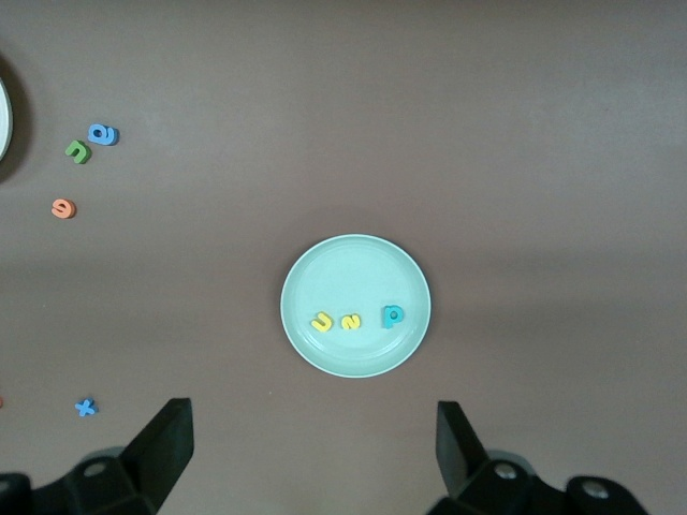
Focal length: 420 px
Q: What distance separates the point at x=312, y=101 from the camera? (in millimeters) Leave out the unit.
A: 522
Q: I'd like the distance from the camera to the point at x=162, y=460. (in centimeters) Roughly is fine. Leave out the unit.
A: 12
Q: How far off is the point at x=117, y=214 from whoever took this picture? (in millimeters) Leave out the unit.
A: 560
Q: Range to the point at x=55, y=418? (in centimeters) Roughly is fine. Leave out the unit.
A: 63
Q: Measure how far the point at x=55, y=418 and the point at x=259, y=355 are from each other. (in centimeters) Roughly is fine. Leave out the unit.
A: 34
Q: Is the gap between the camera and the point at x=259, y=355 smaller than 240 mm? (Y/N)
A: N
